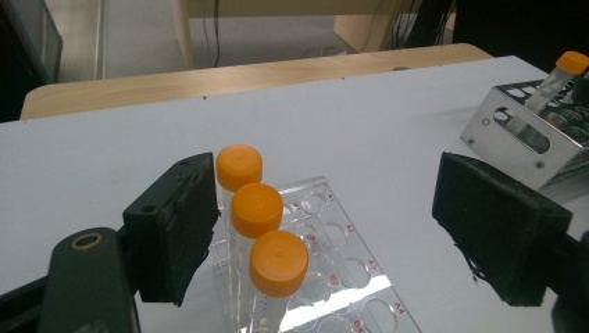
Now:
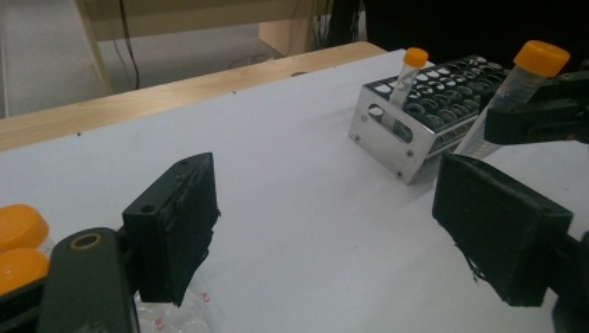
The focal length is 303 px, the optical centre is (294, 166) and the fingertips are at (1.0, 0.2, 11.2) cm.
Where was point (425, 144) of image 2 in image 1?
[565, 157]
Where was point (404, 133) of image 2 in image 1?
[537, 143]
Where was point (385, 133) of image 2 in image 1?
[510, 140]
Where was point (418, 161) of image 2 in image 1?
[550, 174]
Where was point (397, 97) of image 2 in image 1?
[536, 103]
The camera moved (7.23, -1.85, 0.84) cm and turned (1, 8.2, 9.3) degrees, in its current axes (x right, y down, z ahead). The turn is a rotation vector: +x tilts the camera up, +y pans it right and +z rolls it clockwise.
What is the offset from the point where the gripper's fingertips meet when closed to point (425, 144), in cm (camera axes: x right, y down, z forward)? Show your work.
In image 1: (565, 157)
Lens distortion: small
With the camera's turn undone = (565, 157) rotated by (-1, -8.2, -9.3) degrees = (491, 127)
Shift in x = 491 - 425 = 66 px
Pixels from centre = 491 - 294 = 197 px
Depth = (focal length × move right - pixels from centre × move ahead) / shift = (303 × 7.23 - 197 × 0.84) / 66 = (2190.69 - 165.48) / 66 = 2025.21 / 66 = 30.7 cm
Right of the camera ≈ 13.4 cm
Down from the camera ≈ -2.2 cm
From the fingertips = (right, down, depth) - fingertips = (13.4, -2.2, 30.7) - (1.0, 0.2, 11.2) = (12.4, -2.4, 19.5) cm
Between the fingers? no
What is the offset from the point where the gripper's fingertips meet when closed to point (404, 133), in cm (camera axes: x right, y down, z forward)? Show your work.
In image 1: (537, 143)
Lens distortion: small
With the camera's turn undone = (537, 143) rotated by (-1, -8.2, -9.3) degrees = (467, 118)
Shift in x = 467 - 404 = 63 px
Pixels from centre = 467 - 294 = 173 px
Depth = (focal length × move right - pixels from centre × move ahead) / shift = (303 × 7.23 - 173 × 0.84) / 63 = (2190.69 - 145.32) / 63 = 2045.37 / 63 = 32.5 cm
Right of the camera = (x - centre x) × depth / focal length = (404 - 294) × 32.5 / 303 = 11.8 cm
Down from the camera = (y - centre y) × depth / focal length = (133 - 166) × 32.5 / 303 = -3.5 cm
From the fingertips = (right, down, depth) - fingertips = (11.8, -3.5, 32.5) - (1.0, 0.2, 11.2) = (10.8, -3.7, 21.3) cm
Between the fingers? no
